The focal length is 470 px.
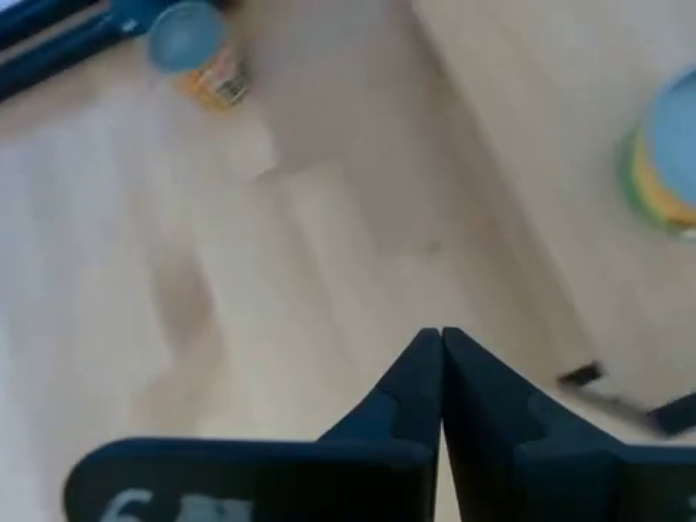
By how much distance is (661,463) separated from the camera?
1.27 inches

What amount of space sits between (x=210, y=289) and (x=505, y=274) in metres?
0.239

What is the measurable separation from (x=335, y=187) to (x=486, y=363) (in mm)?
322

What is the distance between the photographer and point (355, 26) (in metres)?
0.417

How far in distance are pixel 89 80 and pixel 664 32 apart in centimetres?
48.6

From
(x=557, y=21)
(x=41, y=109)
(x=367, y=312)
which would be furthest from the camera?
(x=41, y=109)

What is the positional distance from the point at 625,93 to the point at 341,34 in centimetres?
28.1

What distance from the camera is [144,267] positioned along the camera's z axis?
422 millimetres

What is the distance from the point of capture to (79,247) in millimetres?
443

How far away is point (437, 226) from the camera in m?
0.364

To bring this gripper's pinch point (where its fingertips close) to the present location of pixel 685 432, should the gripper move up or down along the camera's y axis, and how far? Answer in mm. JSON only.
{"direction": "down", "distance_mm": 40}

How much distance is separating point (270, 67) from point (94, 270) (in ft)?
0.780

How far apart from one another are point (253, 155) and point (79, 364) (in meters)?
0.232

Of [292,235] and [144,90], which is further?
[144,90]

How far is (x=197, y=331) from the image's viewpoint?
1.306 feet

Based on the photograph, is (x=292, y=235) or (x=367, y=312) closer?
(x=367, y=312)

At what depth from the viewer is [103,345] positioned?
16.42 inches

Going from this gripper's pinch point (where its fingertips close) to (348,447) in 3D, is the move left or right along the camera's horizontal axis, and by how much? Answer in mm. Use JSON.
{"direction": "left", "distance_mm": 21}

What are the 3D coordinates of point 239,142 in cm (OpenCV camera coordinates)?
(-9.4, -10.3, 42.3)

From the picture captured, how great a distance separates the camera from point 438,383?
7.5 centimetres

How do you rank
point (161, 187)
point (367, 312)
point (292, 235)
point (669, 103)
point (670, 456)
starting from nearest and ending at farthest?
point (670, 456), point (669, 103), point (367, 312), point (292, 235), point (161, 187)

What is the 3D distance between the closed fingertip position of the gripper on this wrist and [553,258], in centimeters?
11.7

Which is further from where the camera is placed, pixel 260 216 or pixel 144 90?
pixel 144 90

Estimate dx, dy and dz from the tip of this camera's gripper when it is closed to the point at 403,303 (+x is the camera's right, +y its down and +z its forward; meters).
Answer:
(0.023, 0.013, 0.251)

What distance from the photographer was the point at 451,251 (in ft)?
1.174

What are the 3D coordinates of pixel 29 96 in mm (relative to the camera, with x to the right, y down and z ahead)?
(-312, -162, 492)

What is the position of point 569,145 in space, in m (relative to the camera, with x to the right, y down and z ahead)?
(0.101, -0.053, 0.207)
